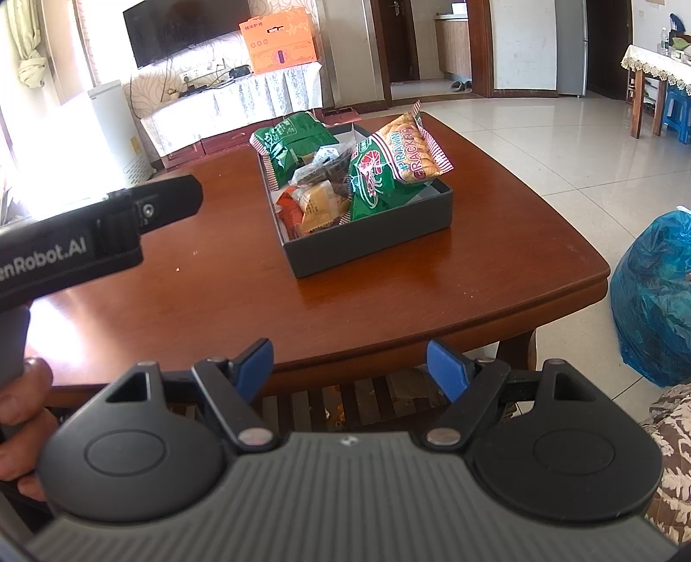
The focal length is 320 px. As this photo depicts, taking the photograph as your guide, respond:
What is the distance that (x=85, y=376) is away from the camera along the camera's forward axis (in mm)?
227

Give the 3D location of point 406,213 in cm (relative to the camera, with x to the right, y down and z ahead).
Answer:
(4.9, -4.5, 28.1)

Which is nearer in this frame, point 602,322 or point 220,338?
point 220,338

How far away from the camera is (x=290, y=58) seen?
5.494 ft

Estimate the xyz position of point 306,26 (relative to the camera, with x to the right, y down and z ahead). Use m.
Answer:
(-0.261, -1.424, 1.514)

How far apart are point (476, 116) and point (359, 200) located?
7.295ft

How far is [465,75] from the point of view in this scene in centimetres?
285.5

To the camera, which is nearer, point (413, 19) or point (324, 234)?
point (324, 234)

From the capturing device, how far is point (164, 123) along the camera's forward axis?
5.682ft

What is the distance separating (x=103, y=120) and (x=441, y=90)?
9.712 feet

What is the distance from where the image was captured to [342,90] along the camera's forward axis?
2221 millimetres

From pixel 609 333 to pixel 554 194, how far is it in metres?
0.734

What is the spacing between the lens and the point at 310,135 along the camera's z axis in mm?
436

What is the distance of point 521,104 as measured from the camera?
7.513 feet

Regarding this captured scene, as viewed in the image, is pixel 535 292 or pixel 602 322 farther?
pixel 602 322

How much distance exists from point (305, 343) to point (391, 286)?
84 millimetres

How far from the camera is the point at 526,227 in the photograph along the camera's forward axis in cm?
29.2

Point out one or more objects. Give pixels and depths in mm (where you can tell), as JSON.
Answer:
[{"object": "blue plastic bag", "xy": [656, 294]}, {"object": "orange packet", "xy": [289, 212], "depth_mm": 332}]
